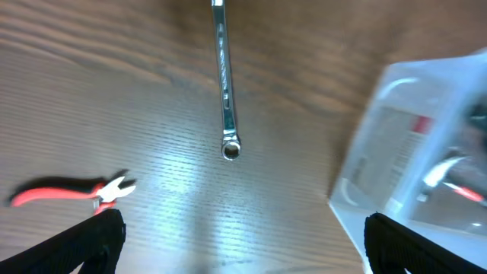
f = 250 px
Right now, the silver wrench at column 230, row 144 is 15 cm from the gripper tips.
